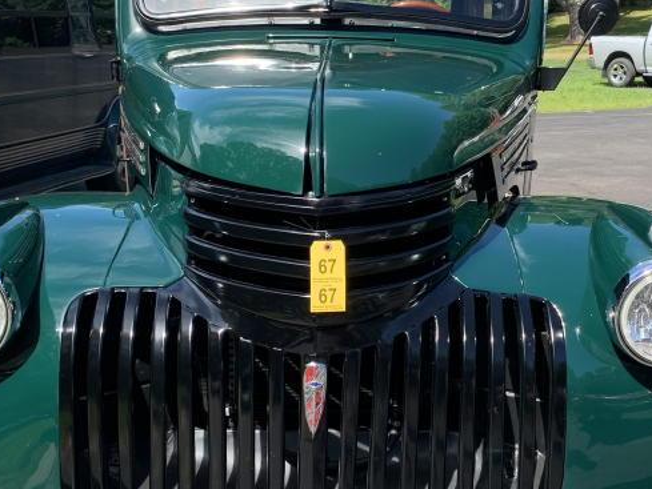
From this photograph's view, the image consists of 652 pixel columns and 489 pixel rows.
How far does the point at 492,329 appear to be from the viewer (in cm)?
267

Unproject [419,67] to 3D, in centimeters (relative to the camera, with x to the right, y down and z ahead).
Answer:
(30, -58, 355)

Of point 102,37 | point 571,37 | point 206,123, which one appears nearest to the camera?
point 206,123

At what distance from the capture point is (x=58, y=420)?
2.63m

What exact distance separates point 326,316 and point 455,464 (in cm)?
48

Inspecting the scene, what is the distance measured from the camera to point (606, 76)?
2677cm

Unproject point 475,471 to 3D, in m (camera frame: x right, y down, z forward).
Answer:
(0.36, 0.55, 2.60)

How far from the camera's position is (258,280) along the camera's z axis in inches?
109

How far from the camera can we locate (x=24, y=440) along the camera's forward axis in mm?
2642

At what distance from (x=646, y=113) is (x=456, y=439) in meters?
17.6

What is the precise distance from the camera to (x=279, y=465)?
2586 millimetres

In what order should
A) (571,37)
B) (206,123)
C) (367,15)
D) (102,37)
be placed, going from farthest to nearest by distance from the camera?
(571,37)
(102,37)
(367,15)
(206,123)

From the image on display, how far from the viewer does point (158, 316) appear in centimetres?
267

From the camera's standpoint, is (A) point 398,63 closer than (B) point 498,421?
No

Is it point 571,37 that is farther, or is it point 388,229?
point 571,37

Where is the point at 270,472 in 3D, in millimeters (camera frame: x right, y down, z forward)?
(-134, 545, 2588)

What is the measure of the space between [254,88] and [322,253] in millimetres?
713

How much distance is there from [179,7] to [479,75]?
136 cm

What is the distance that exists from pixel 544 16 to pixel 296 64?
139 cm

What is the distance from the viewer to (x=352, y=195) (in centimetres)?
277

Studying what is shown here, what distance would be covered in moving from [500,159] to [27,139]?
531cm

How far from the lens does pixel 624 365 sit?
2.69 metres

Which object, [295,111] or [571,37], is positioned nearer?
[295,111]
